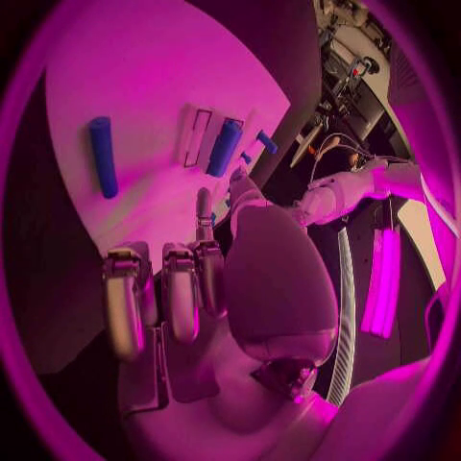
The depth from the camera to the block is 141 mm.
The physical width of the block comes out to 24 mm.
